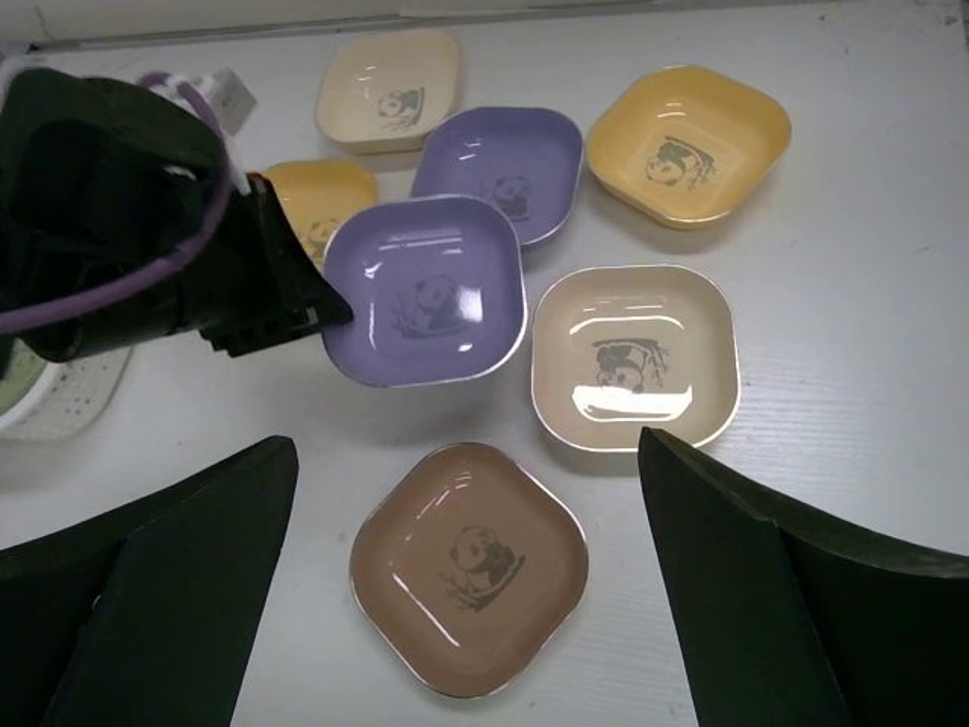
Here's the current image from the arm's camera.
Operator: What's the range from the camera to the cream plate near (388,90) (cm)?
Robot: 61.6 centimeters
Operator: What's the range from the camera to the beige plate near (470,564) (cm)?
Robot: 42.3 centimeters
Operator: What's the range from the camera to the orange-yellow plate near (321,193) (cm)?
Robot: 56.8 centimeters
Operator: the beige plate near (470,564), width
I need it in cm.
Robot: 14.6 centimeters
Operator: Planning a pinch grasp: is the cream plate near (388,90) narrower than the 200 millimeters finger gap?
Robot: yes
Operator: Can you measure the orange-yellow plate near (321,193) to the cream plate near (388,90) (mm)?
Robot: 141 millimeters
